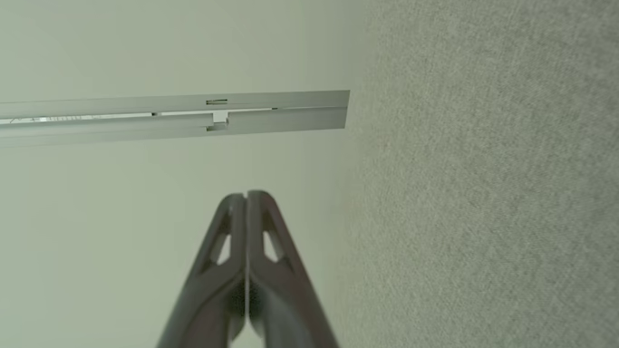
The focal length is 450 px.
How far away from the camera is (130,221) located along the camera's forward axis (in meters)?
0.841

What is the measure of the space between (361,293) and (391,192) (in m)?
0.117

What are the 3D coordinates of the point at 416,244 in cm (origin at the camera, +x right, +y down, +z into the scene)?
(6.3, 4.2, 28.4)

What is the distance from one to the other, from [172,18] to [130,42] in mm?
78

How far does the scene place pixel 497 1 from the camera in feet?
0.666

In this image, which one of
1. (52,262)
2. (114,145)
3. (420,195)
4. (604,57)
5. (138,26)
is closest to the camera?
(604,57)

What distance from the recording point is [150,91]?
2.305 ft

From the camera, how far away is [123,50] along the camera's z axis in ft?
2.161

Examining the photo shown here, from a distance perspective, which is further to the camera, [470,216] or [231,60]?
[231,60]

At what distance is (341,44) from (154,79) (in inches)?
11.95

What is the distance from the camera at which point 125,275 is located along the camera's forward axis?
2.999ft

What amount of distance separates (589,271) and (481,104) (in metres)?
0.084

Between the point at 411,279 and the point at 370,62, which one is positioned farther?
the point at 370,62

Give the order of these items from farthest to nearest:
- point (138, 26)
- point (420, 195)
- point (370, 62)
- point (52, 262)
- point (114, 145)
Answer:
1. point (52, 262)
2. point (114, 145)
3. point (138, 26)
4. point (370, 62)
5. point (420, 195)

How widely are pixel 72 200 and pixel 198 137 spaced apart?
27.9 cm

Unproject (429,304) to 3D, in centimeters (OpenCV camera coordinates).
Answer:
(6.8, 7.5, 27.3)

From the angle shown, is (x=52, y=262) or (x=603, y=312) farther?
(x=52, y=262)

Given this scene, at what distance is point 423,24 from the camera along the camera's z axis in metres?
0.267

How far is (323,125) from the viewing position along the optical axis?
2.631 ft

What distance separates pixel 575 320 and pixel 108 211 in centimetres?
80.6

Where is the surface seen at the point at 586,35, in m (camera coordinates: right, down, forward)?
(0.090, -0.045, 0.160)

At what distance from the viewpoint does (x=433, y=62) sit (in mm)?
257

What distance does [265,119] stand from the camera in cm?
77.3
